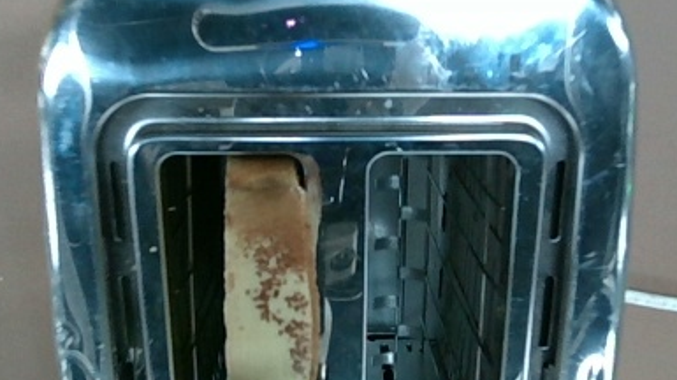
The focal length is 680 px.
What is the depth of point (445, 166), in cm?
27.6
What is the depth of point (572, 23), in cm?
15.8
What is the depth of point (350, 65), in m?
0.16
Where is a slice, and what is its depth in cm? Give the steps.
Position in the image: (271, 292)
Opposite edges: (225, 365), (320, 363)
Span in the image = √((320 - 225)² + (365 - 363)²) = 95 px
Physical span ≈ 1.9 cm
Distance = focal length × physical span / span in the image = 680 × 1.9 / 95 = 13.6 cm
